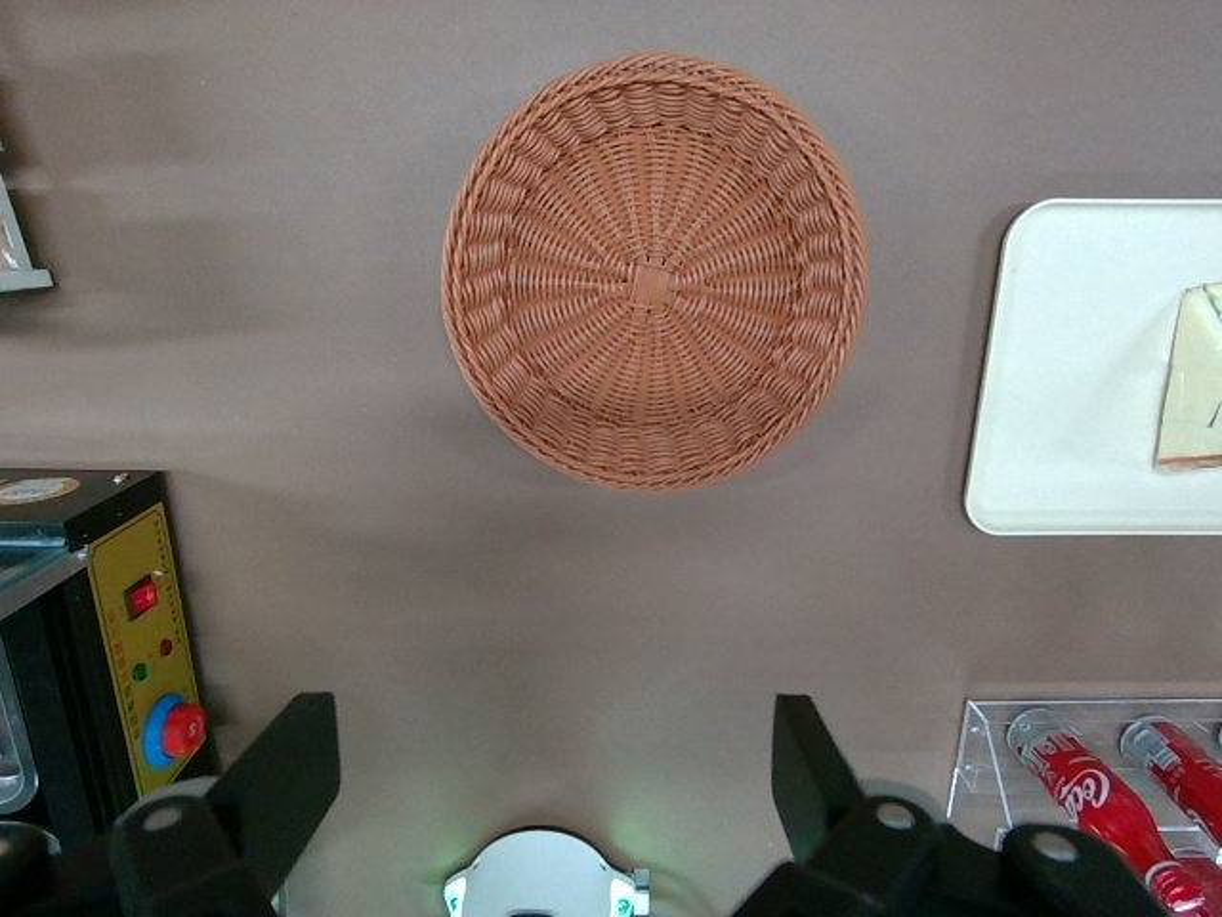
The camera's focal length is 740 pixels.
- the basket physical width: 28.8 centimeters
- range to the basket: 54.2 centimeters
